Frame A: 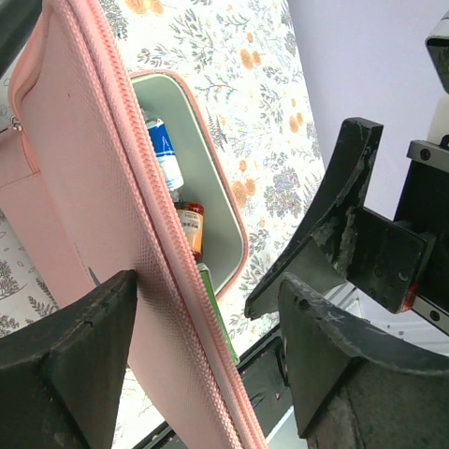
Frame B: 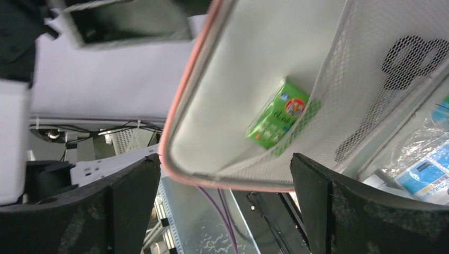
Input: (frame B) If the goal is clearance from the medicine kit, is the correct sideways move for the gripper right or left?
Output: Left
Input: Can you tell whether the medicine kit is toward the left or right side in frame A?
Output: Left
